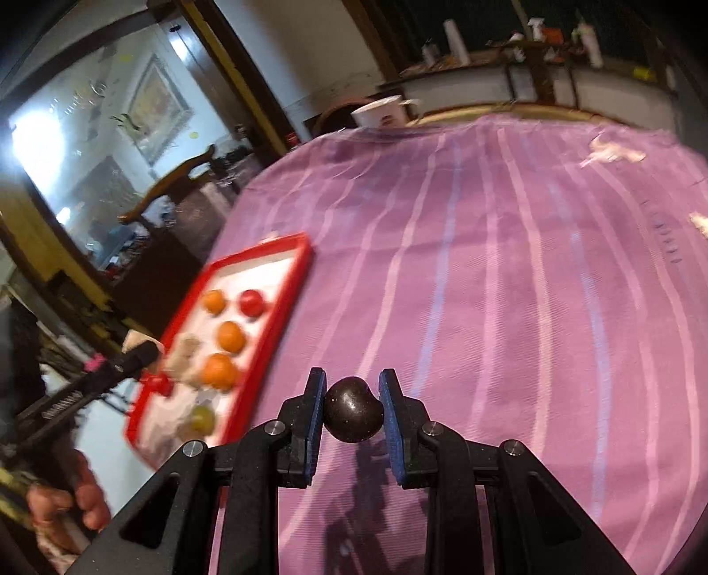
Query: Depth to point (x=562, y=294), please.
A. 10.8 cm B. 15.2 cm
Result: B
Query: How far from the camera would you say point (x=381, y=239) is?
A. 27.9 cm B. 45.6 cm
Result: A
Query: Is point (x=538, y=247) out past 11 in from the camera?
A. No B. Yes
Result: A
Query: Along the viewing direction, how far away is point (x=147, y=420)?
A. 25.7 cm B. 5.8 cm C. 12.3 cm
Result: A
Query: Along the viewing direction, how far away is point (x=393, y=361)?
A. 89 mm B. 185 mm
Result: B
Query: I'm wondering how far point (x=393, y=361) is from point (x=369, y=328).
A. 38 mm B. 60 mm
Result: A
